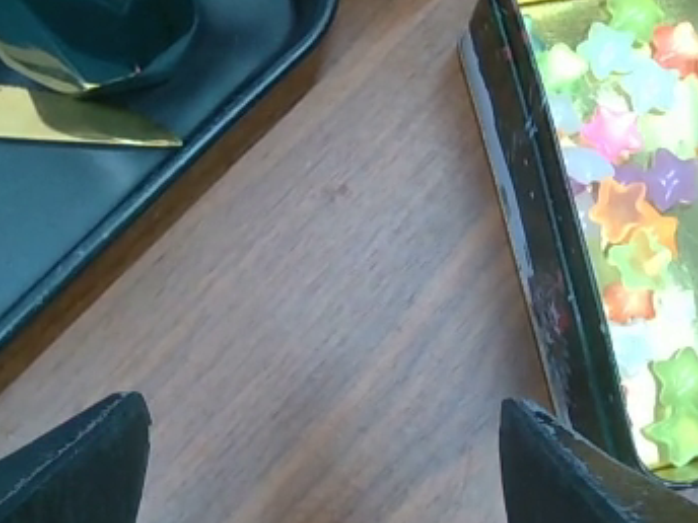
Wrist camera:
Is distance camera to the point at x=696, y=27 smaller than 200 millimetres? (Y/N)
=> N.
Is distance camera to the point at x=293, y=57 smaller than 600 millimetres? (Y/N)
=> Y.
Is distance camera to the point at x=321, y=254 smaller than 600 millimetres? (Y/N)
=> Y.
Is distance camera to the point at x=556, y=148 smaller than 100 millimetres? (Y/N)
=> N.
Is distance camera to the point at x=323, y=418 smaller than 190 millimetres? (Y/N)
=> N.
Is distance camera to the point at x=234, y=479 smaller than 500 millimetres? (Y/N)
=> Y.
